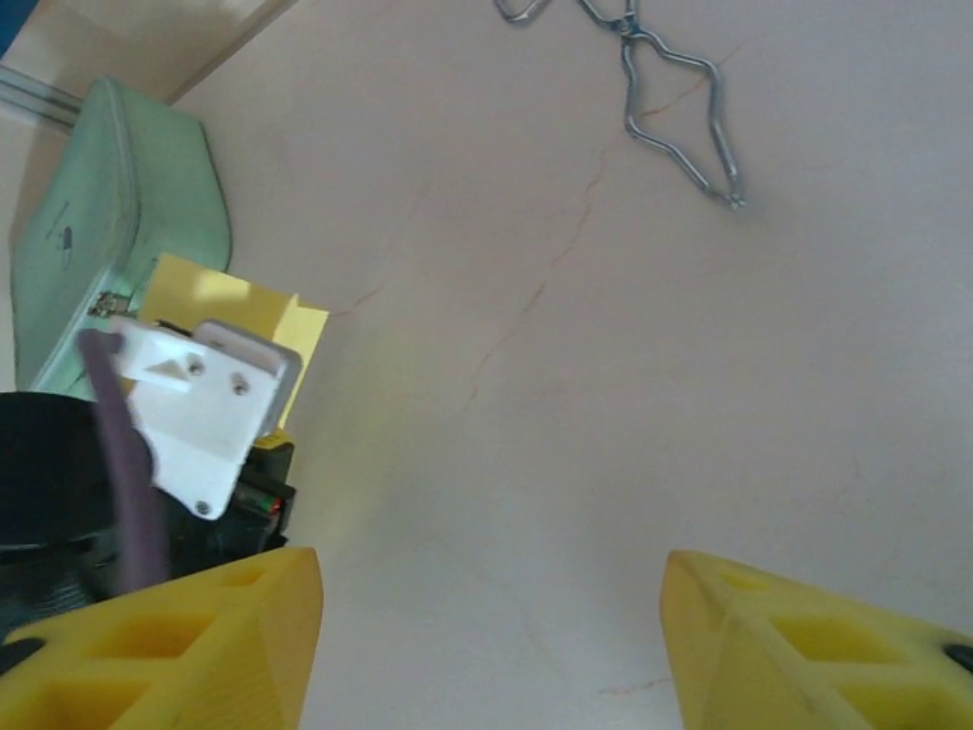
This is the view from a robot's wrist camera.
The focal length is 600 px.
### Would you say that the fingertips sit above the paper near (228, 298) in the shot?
no

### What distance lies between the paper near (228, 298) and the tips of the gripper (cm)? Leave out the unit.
20.9

